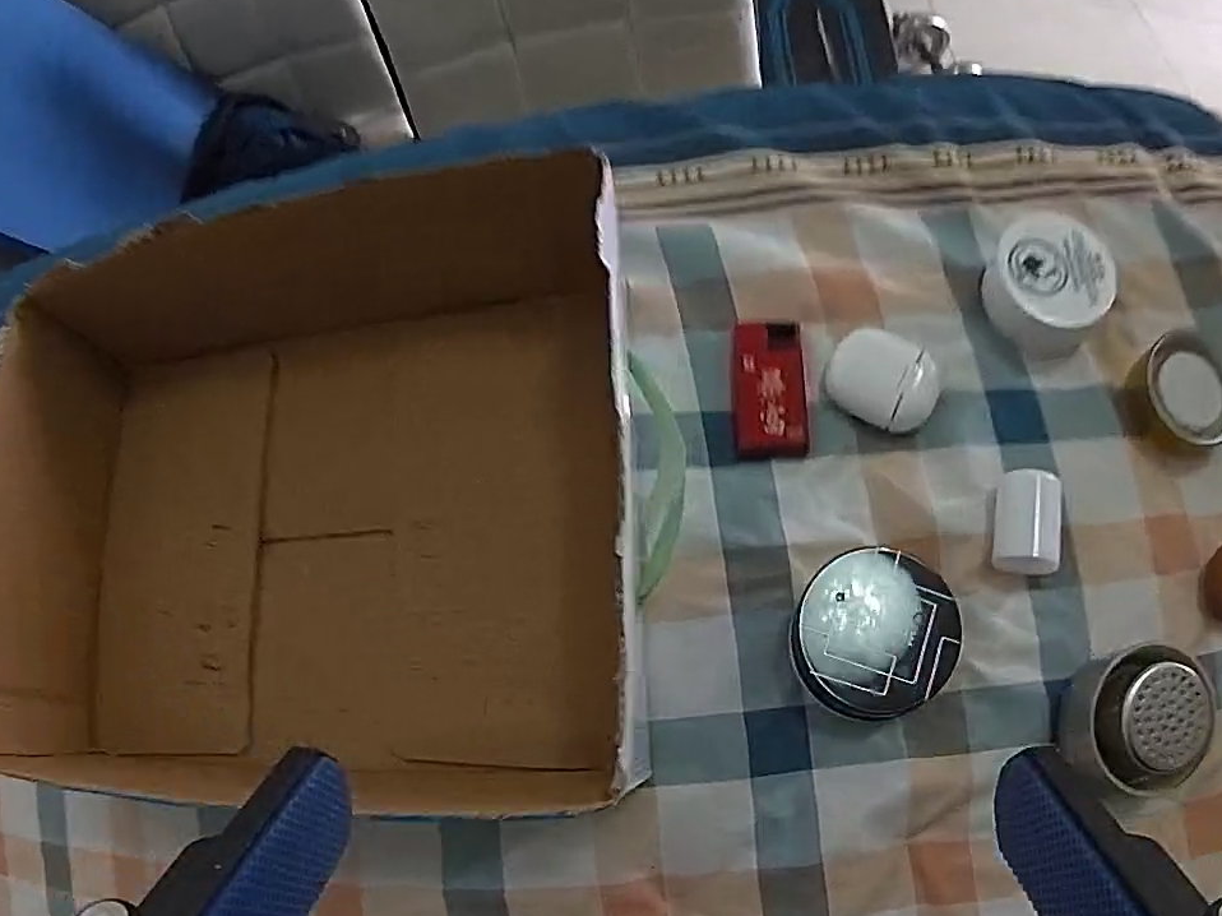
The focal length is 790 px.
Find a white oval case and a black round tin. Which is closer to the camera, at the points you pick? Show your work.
White oval case: pixel (879, 379), depth ≈ 36.5 cm
Black round tin: pixel (876, 632), depth ≈ 33.0 cm
Depths: 33.0 < 36.5
Answer: black round tin
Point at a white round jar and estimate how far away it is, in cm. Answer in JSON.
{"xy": [1049, 282], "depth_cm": 35.5}
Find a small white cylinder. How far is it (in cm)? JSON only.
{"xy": [1028, 521], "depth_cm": 34.3}
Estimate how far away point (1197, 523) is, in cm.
34.6
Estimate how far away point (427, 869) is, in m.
0.330
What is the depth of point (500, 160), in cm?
30.4
